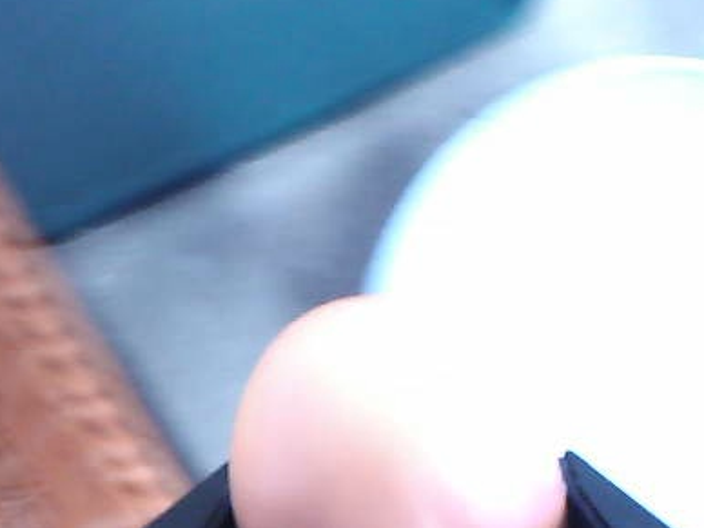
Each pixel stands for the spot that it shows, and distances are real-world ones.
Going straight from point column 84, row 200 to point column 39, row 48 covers 6.8 centimetres.
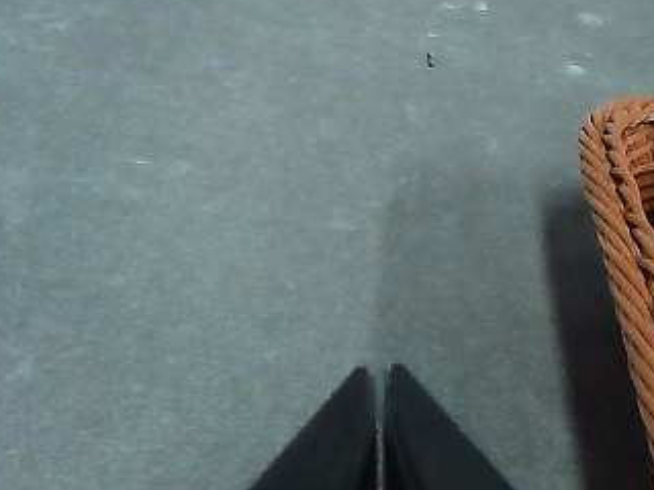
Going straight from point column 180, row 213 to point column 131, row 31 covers 15.6 centimetres.
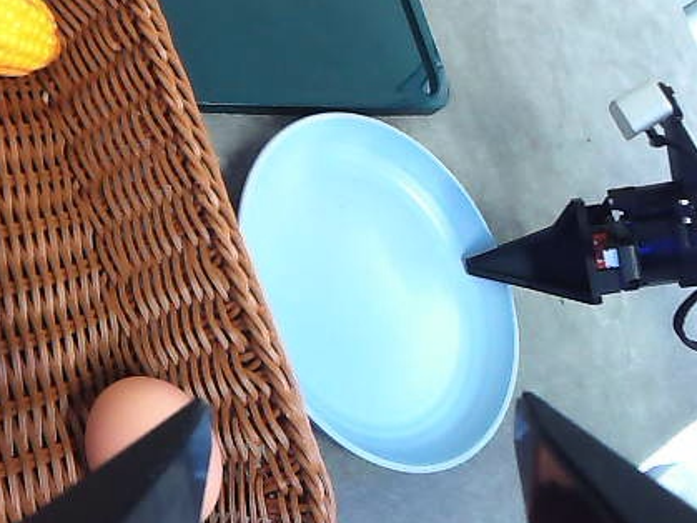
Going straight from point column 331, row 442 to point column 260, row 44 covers 22.9 centimetres.
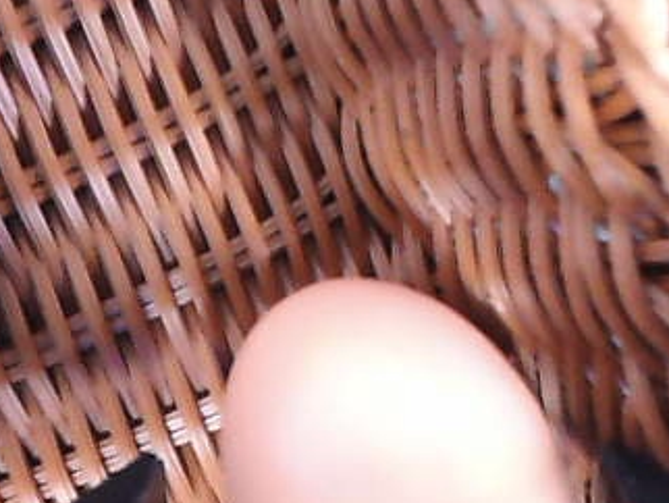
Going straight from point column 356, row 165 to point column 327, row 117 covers 0.9 centimetres.
